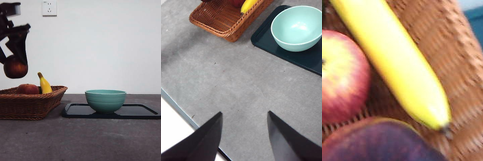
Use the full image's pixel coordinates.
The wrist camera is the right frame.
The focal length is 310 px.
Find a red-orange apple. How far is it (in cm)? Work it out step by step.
Position in the image: (323, 74)
Edge pixels: (322, 29), (322, 123)
Size in pixels = 123 − 29 = 94 px
Real size ≈ 6.8 cm
Depth = focal length × real size / size in pixels = 310 × 6.8 / 94 = 22.4 cm
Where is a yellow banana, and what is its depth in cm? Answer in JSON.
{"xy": [377, 34], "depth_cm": 24.9}
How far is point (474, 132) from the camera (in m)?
0.241
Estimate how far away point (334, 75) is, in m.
0.213
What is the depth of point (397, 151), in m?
0.105
